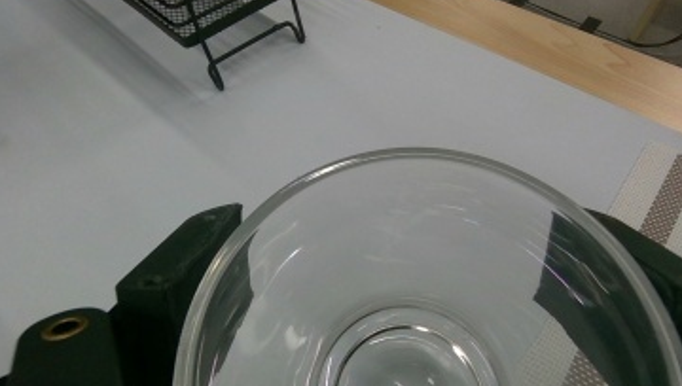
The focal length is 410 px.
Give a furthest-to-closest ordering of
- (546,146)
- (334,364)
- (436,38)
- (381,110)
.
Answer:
1. (436,38)
2. (381,110)
3. (546,146)
4. (334,364)

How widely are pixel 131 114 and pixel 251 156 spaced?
3.16 inches

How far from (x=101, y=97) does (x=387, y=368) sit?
229 millimetres

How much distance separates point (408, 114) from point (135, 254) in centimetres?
15.1

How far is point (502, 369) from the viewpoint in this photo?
0.384 feet

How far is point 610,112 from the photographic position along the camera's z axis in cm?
21.4

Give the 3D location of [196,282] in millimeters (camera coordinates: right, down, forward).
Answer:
(-26, 16, 75)

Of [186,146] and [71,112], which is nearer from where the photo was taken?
[186,146]

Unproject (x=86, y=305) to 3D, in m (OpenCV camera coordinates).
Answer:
(-0.106, 0.047, 0.175)

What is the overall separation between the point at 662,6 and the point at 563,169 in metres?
1.42

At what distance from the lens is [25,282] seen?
0.18 metres

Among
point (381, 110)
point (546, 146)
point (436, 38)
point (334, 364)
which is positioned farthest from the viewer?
point (436, 38)

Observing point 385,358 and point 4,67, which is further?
point 4,67

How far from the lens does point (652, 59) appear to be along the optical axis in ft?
0.87

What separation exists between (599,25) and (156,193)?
1428mm

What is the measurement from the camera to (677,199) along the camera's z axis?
7.12 inches

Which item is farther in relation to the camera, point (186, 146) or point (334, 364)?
point (186, 146)

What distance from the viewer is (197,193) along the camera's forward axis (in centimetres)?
20.4

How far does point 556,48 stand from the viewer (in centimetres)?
27.8

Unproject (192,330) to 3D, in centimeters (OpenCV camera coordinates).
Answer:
(-2.5, 2.4, 7.1)

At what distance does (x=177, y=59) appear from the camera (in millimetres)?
265

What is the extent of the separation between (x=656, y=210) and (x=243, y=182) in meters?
0.19

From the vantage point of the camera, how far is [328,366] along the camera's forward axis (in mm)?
118
